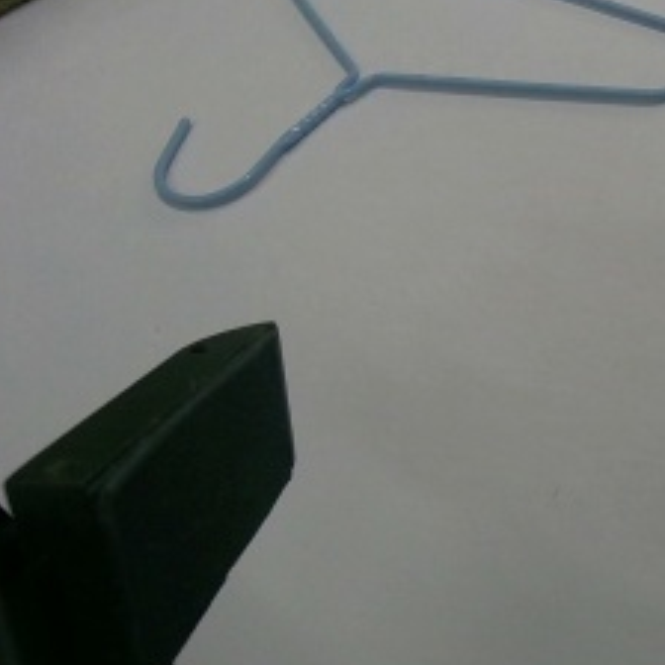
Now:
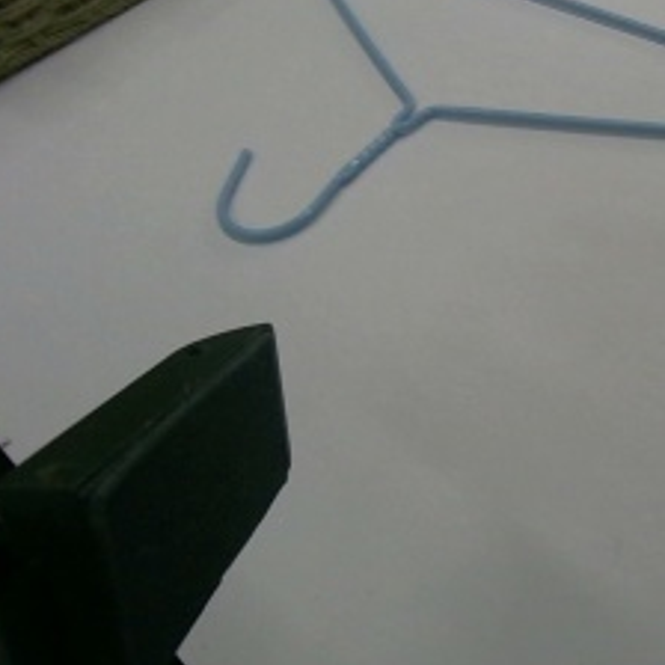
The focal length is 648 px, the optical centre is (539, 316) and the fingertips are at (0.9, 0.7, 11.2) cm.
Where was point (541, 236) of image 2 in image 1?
[485, 197]
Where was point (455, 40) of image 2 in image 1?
[400, 11]
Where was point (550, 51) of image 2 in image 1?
[495, 21]
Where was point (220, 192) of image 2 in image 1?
[158, 160]
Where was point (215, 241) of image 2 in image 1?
[152, 208]
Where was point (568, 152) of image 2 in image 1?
[512, 117]
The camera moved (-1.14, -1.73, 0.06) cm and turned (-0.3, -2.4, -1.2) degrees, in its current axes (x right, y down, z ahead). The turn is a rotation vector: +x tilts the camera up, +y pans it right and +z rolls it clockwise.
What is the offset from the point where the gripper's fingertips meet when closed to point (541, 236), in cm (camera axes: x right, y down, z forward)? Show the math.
Same point in image 1: (485, 197)
Lens distortion: small
With the camera's turn undone = (485, 197) rotated by (0.3, 2.4, 1.2) degrees = (515, 193)
Shift in y = 193 − 236 = -43 px
Pixels from centre = 193 − 316 = -123 px
Depth = (focal length × move down − pixels from centre × move ahead) ÷ shift = (648 × (-1.73) − (-123) × 0.06) ÷ (-43) = (-1121.04 − (-7.38)) ÷ (-43) = -1113.66 ÷ (-43) = 25.9 cm
Right of the camera = (x − centre x) × depth ÷ focal length = (541 − 539) × 25.9 ÷ 648 = 0.1 cm
Down from the camera = (y − centre y) × depth ÷ focal length = (236 − 316) × 25.9 ÷ 648 = -3.2 cm
From the fingertips = (right, down, depth) − fingertips = (0.1, -3.2, 25.9) − (0.9, 0.7, 11.2) = (-0.8, -3.9, 14.7) cm
If I closed now, would that point be between the fingertips? no
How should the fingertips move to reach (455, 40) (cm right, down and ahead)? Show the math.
Same point in image 1: (400, 11)
Lens distortion: small
With the camera's turn undone = (400, 11) rotated by (0.3, 2.4, 1.2) degrees = (434, 7)
Shift in y = 7 − 40 = -33 px
Pixels from centre = 7 − 316 = -309 px
Depth = (focal length × move down − pixels from centre × move ahead) ÷ shift = (648 × (-1.73) − (-309) × 0.06) ÷ (-33) = (-1121.04 − (-18.54)) ÷ (-33) = -1102.5 ÷ (-33) = 33.4 cm
Right of the camera = (x − centre x) × depth ÷ focal length = (455 − 539) × 33.4 ÷ 648 = -4.3 cm
Down from the camera = (y − centre y) × depth ÷ focal length = (40 − 316) × 33.4 ÷ 648 = -14.2 cm
From the fingertips = (right, down, depth) − fingertips = (-4.3, -14.2, 33.4) − (0.9, 0.7, 11.2) = (-5.2, -14.9, 22.2) cm
If I closed now, would that point be between the fingertips? no
